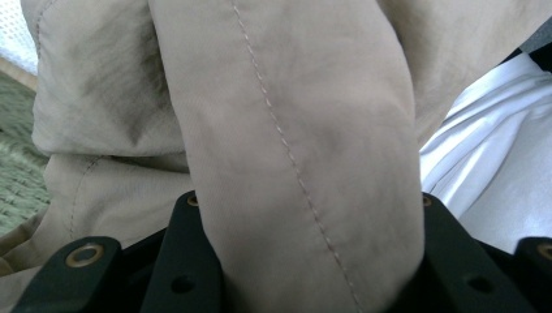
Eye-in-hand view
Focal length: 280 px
Camera-to-cloth @ (x=293, y=162) range?
Approximately 61 millimeters.
Tell me the distance between point (x=524, y=254) and the cloth @ (x=293, y=162).
Approximately 56 millimeters.
Point (x=237, y=41) is how far from the camera?
Approximately 65 millimeters.
Tell me how far into the scene point (x=384, y=141) sits, measured from the camera.
Approximately 61 millimeters.
How far into the scene is point (x=524, y=254), counting from the camera?
Approximately 63 millimeters.
Of point (x=257, y=291) and point (x=490, y=204), which is a longer way from the camera?
Point (x=490, y=204).
depth of point (x=305, y=64)
Approximately 65 millimeters.
